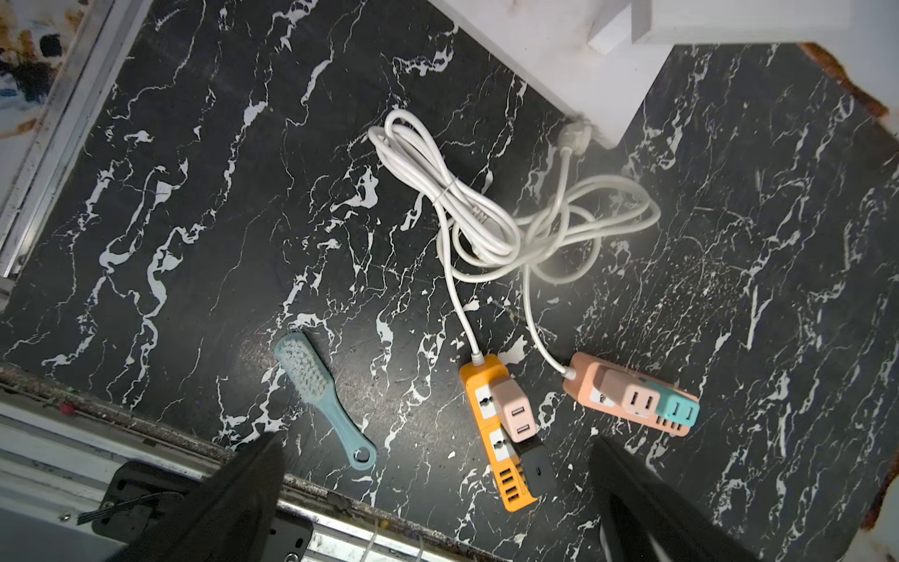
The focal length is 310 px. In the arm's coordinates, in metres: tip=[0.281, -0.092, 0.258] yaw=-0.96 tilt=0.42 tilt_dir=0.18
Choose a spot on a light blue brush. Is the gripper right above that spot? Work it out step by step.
Light blue brush: pixel (295, 354)
Going straight down, the gripper lands at: (396, 304)
Offset right in the picture ≈ -0.102 m
Offset up in the picture ≈ -0.042 m
Picture right, in the arm's axes = (cos(yaw), sin(yaw)) = (cos(-0.96), sin(-0.96)) = (0.574, -0.819)
Picture up, in the arm's axes = (-sin(yaw), cos(yaw)) = (0.819, 0.574)
Move = offset right × picture right + offset up × picture up = -0.102 × (0.574, -0.819) + (-0.042) × (0.819, 0.574) = (-0.093, 0.059) m
Target = tip + move = (0.281, -0.092) + (-0.093, 0.059) = (0.188, -0.033) m
Length of the move = √((-0.093)² + 0.059²) = 0.110 m
Lined up (within 0.02 m)? 0.110 ≥ 0.02, so no
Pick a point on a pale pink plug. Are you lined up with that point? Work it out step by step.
Pale pink plug: pixel (510, 401)
Going straight down, the gripper lands at: (396, 304)
Offset right in the picture ≈ 0.100 m
Offset up in the picture ≈ -0.076 m
Picture right, in the arm's axes = (cos(yaw), sin(yaw)) = (cos(-0.96), sin(-0.96)) = (0.574, -0.819)
Picture up, in the arm's axes = (-sin(yaw), cos(yaw)) = (0.819, 0.574)
Move = offset right × picture right + offset up × picture up = 0.100 × (0.574, -0.819) + (-0.076) × (0.819, 0.574) = (-0.005, -0.126) m
Target = tip + move = (0.281, -0.092) + (-0.005, -0.126) = (0.276, -0.218) m
Length of the move = √((-0.005)² + (-0.126)²) = 0.126 m
Lined up (within 0.02 m)? 0.126 ≥ 0.02, so no
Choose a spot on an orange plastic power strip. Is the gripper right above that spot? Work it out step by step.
Orange plastic power strip: pixel (475, 377)
Going straight down, the gripper lands at: (396, 304)
Offset right in the picture ≈ 0.080 m
Offset up in the picture ≈ -0.071 m
Picture right, in the arm's axes = (cos(yaw), sin(yaw)) = (cos(-0.96), sin(-0.96)) = (0.574, -0.819)
Picture up, in the arm's axes = (-sin(yaw), cos(yaw)) = (0.819, 0.574)
Move = offset right × picture right + offset up × picture up = 0.080 × (0.574, -0.819) + (-0.071) × (0.819, 0.574) = (-0.012, -0.106) m
Target = tip + move = (0.281, -0.092) + (-0.012, -0.106) = (0.269, -0.198) m
Length of the move = √((-0.012)² + (-0.106)²) = 0.107 m
Lined up (within 0.02 m)? 0.107 ≥ 0.02, so no
